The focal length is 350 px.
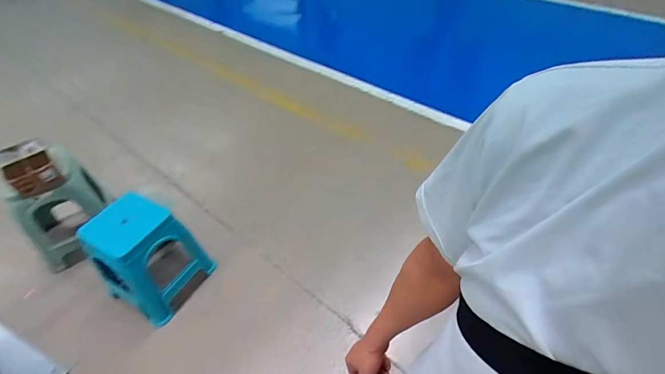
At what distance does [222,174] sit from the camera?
197.9 cm

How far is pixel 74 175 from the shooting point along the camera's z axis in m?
1.635

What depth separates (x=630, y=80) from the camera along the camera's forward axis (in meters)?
0.213

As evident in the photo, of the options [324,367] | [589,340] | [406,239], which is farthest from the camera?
[406,239]

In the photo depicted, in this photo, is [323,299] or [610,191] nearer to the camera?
[610,191]

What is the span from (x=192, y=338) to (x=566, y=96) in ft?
5.263

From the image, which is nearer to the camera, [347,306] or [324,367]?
[324,367]

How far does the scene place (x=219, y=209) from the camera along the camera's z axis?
2.055 m

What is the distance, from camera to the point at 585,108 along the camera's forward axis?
22.2cm

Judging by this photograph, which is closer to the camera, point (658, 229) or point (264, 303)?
point (658, 229)

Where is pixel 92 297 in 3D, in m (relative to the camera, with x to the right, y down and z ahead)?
(-1.194, 0.548, 1.739)

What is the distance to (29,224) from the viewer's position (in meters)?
1.507

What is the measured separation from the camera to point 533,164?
0.241 m

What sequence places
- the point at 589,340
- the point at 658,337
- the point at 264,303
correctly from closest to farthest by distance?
the point at 658,337
the point at 589,340
the point at 264,303

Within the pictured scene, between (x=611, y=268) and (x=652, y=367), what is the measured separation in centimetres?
4.9

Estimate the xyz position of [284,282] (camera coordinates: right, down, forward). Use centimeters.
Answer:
(-22.0, 43.9, 161.0)

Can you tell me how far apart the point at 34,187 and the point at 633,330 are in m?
1.857

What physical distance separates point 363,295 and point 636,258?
4.933 ft

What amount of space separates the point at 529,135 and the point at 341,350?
1389 millimetres

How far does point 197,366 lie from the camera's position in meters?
1.399

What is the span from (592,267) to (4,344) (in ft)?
6.725

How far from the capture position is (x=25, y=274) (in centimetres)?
168.0

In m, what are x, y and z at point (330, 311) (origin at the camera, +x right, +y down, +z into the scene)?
(-0.009, 0.550, 1.545)
